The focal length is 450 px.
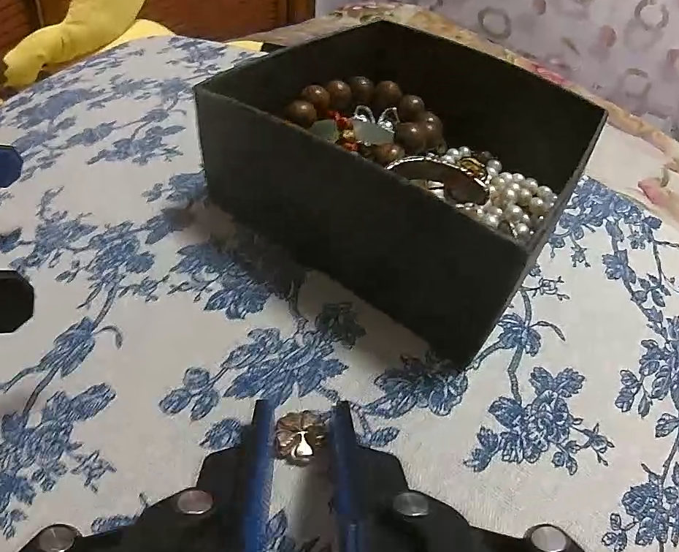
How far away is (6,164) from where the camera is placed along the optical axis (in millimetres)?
147

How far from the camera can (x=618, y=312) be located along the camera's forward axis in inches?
6.56

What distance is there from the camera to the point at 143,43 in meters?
0.342

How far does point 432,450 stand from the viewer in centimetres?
12.5

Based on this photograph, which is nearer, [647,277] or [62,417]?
[62,417]

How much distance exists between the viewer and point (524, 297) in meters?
0.168

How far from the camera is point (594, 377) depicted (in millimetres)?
145

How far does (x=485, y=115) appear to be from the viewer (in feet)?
0.686

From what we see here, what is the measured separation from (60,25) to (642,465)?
69.5cm

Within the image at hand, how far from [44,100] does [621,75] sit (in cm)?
200.6

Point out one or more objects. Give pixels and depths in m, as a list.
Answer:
- small flower brooch [298,434]: 0.124 m

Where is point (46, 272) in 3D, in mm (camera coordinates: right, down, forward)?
(-122, -3, 160)

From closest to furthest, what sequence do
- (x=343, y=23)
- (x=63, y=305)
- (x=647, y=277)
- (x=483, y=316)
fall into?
(x=483, y=316)
(x=63, y=305)
(x=647, y=277)
(x=343, y=23)

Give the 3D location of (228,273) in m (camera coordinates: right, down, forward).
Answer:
(-0.042, -0.001, 0.166)

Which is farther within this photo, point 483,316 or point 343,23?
point 343,23

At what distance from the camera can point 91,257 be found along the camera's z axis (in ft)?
0.547

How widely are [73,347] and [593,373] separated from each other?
190mm

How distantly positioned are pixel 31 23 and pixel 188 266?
2.716ft
